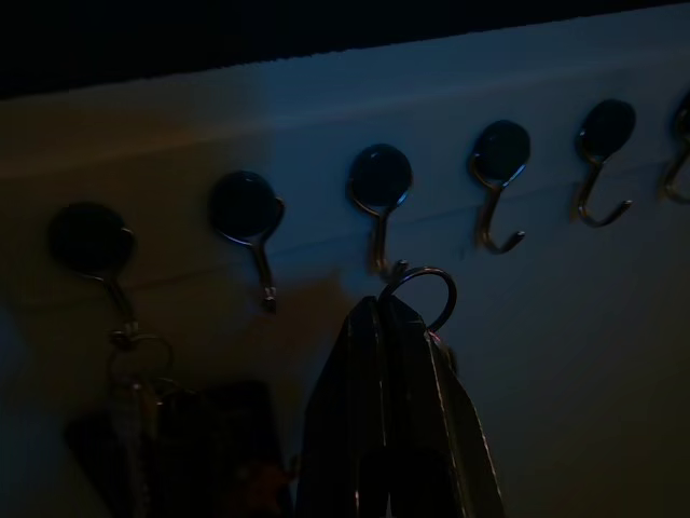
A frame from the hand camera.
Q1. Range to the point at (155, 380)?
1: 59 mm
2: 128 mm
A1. 2: 128 mm

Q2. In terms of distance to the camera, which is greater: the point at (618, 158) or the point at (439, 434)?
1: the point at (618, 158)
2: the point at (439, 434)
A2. 1: the point at (618, 158)

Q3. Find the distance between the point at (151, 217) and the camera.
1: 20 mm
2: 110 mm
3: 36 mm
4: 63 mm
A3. 2: 110 mm

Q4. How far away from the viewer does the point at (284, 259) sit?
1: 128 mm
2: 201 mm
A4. 1: 128 mm

